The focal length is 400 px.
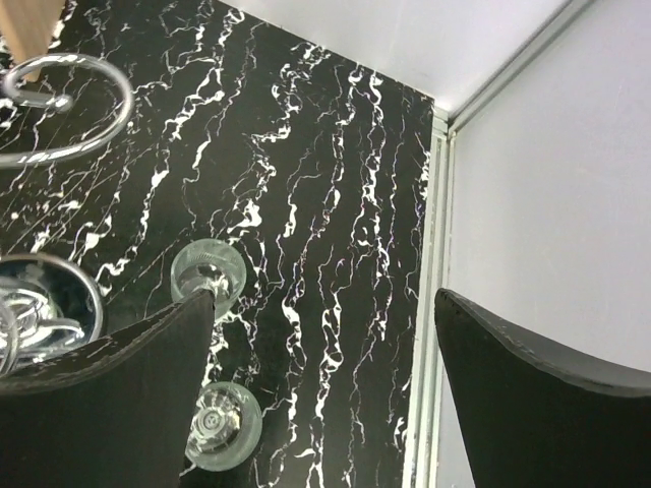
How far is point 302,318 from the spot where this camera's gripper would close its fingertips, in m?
0.363

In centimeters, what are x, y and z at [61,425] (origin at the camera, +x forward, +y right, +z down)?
(6.4, -4.3, 2.9)

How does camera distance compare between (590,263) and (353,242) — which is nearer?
(590,263)

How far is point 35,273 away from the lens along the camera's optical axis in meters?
0.405

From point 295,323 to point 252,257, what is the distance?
10.0 cm

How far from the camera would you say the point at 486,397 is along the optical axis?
0.100m

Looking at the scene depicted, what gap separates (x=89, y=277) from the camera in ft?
1.414

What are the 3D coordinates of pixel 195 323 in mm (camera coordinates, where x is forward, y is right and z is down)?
(127, -43, 24)

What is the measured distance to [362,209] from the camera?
59.6cm

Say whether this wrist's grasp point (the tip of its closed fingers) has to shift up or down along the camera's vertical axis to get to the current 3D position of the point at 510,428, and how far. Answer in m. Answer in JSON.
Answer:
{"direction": "down", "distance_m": 0.021}

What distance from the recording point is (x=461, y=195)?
2.296ft

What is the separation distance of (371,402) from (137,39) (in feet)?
1.948

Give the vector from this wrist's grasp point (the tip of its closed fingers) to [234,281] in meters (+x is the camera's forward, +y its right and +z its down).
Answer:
(0.264, -0.097, 0.015)

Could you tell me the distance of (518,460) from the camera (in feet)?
0.277

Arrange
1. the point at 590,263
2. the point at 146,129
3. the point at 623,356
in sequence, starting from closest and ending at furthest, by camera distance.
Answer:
the point at 623,356 < the point at 590,263 < the point at 146,129

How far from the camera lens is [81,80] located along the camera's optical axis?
511 mm

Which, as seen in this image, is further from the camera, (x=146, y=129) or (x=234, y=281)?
(x=146, y=129)

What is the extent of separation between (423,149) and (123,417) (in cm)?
66.9

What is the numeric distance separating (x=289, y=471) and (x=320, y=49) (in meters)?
0.640

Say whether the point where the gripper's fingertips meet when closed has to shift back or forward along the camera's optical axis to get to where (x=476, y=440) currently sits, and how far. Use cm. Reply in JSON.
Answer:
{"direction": "back", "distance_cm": 4.1}

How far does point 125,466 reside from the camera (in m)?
0.084

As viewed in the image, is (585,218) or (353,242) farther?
(353,242)

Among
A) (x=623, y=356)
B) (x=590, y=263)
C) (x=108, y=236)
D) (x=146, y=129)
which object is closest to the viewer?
(x=623, y=356)

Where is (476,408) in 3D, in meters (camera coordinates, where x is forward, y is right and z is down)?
(0.108, 0.040, 0.043)

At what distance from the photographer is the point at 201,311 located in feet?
0.437

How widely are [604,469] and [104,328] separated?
0.458m

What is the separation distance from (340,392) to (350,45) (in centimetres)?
56.0
